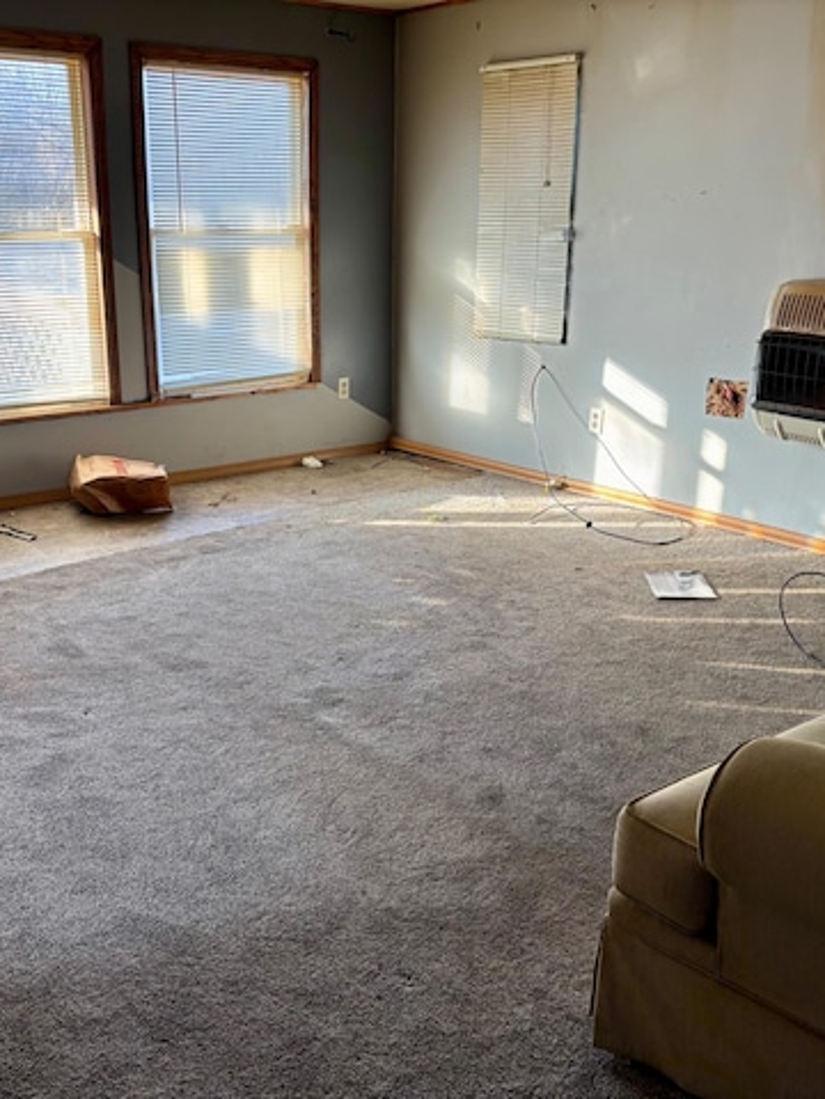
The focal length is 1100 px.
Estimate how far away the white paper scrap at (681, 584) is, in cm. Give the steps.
Opposite edges: (648, 586), (712, 586)
Real span ~ 22.7 cm
Apparent span = 712 - 648 = 64 px
Distance from the camera = focal length * real span / apparent span = 1100 * 22.7 / 64 = 390.2 cm
